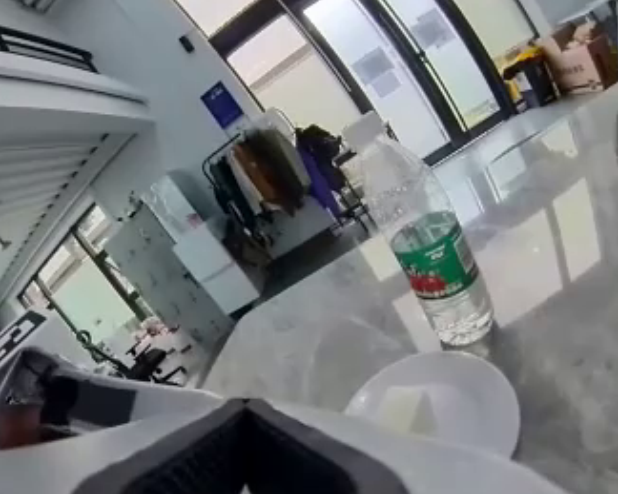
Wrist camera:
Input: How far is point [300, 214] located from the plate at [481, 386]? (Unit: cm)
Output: Somewhere around 310 centimetres.
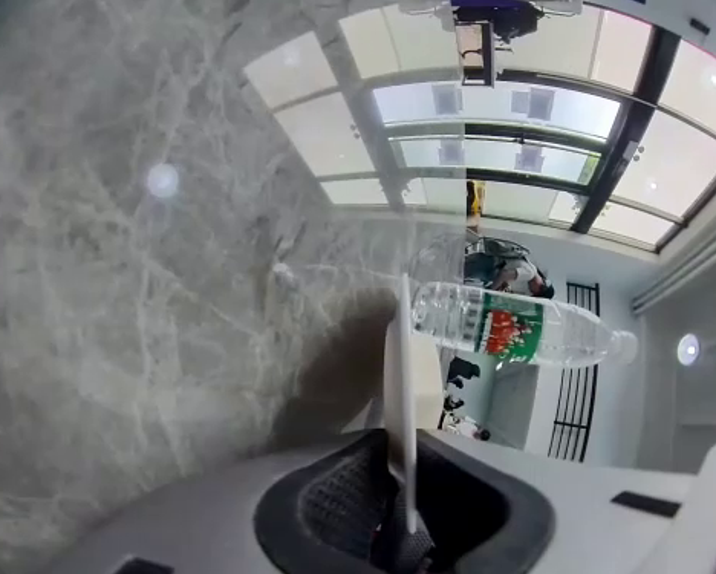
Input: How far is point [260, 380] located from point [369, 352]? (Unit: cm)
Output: Somewhere around 8 centimetres.
